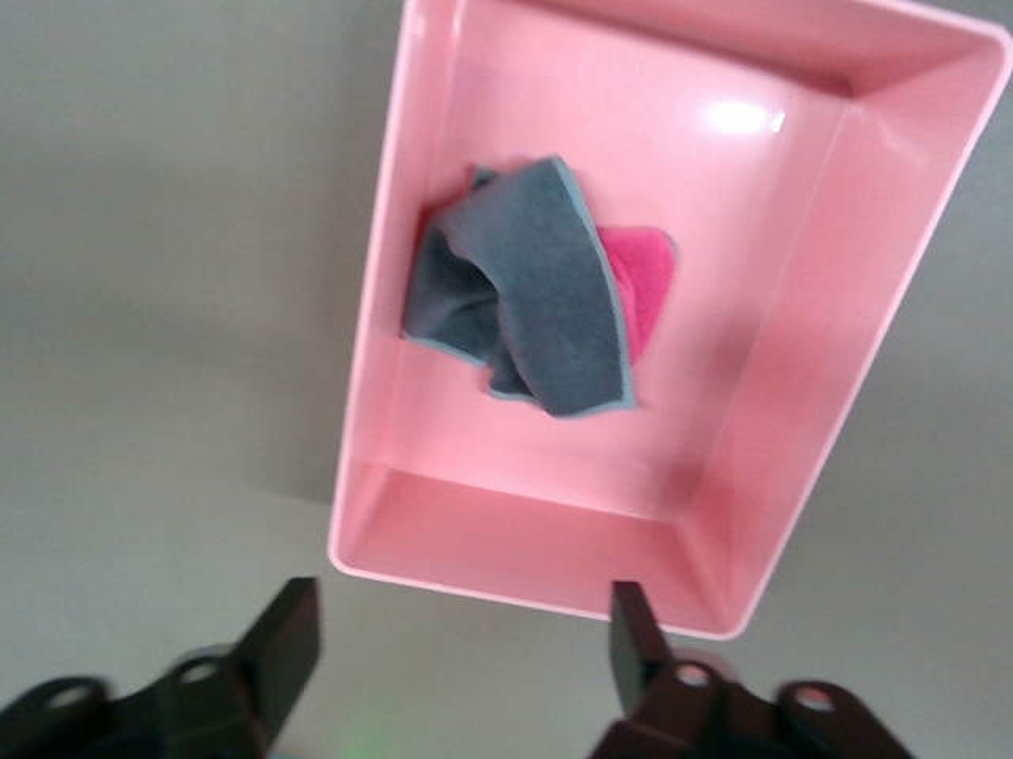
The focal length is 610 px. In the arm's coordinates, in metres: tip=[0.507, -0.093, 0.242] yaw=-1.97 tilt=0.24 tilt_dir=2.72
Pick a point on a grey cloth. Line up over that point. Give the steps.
Grey cloth: pixel (512, 291)
Going straight down, the gripper lands at: (490, 349)
Gap right in the picture ≈ 0.013 m
Gap up in the picture ≈ 0.046 m
Picture right, in the arm's axes = (cos(yaw), sin(yaw)) = (cos(-1.97), sin(-1.97)) = (-0.389, -0.921)
Picture up, in the arm's axes = (-sin(yaw), cos(yaw)) = (0.921, -0.389)
Move = gap right · picture right + gap up · picture up = 0.013 · (-0.389, -0.921) + 0.046 · (0.921, -0.389) = (0.037, -0.030) m
Target = tip + move = (0.507, -0.093) + (0.037, -0.030) = (0.544, -0.123) m
Length of the move = √(0.037² + (-0.030)²) = 0.048 m
Lined up to begin with (within 0.02 m)? 0.048 ≥ 0.02, so no
